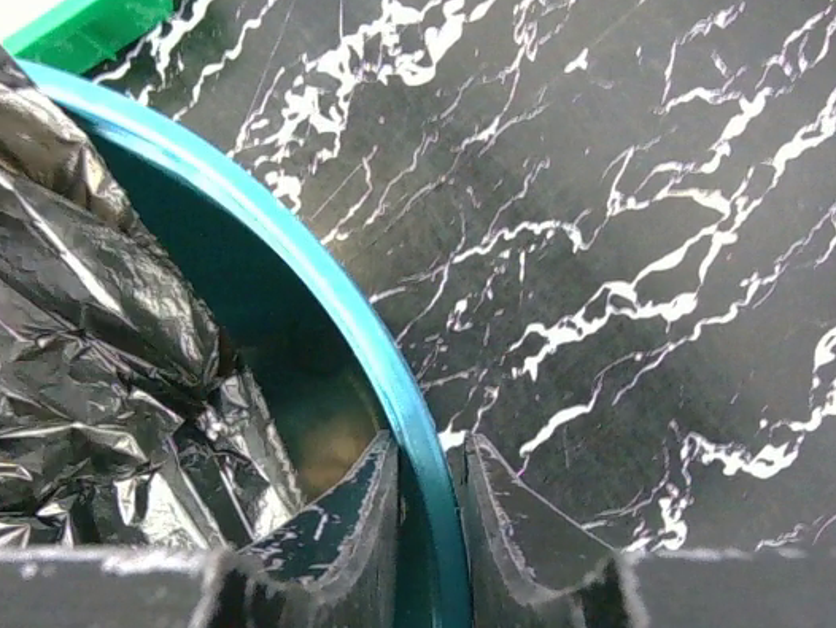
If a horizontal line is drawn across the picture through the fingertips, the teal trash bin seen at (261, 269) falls above it.
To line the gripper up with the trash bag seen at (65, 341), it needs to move 3.2 inches to the left.
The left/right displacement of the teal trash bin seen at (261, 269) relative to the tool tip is 1.6 inches to the left.
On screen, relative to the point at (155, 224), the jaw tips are lower.
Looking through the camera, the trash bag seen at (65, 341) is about 5.3 inches away.
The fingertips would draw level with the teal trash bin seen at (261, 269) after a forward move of 1.3 inches.
